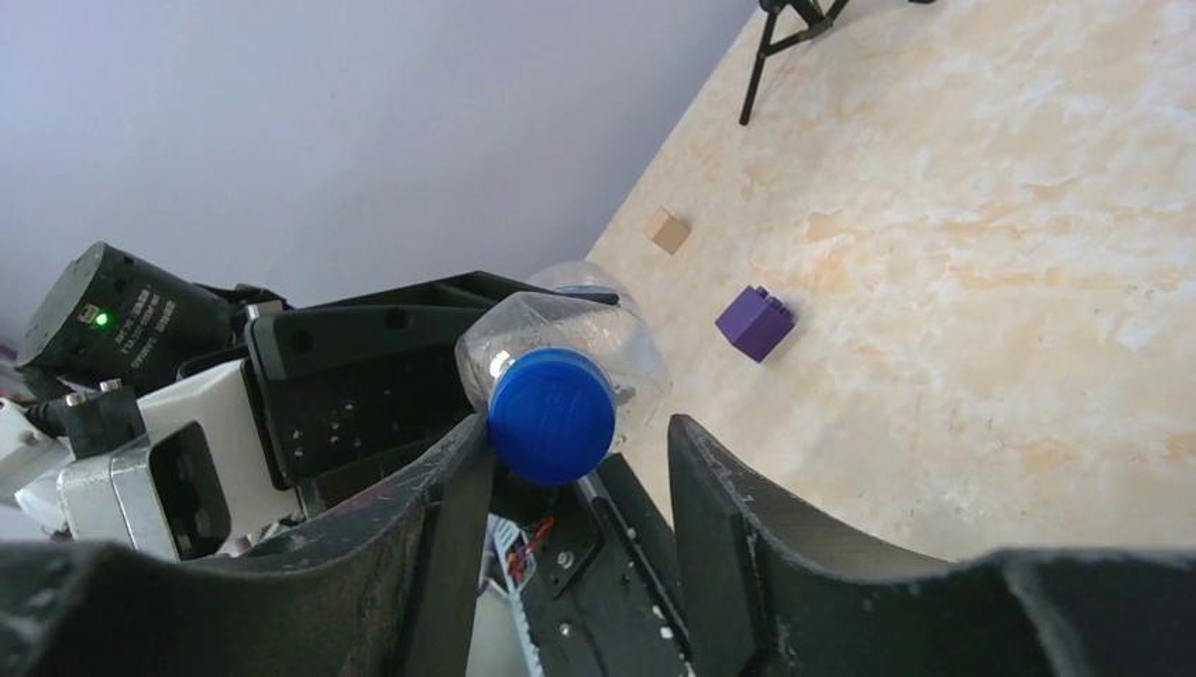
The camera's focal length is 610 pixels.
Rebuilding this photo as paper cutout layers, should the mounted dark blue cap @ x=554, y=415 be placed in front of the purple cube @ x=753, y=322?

yes

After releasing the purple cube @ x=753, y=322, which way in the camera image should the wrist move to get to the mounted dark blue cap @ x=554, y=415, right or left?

left

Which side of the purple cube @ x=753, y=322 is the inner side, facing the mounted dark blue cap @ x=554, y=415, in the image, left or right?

left

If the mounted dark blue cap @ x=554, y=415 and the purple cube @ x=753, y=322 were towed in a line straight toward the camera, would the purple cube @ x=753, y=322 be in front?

no

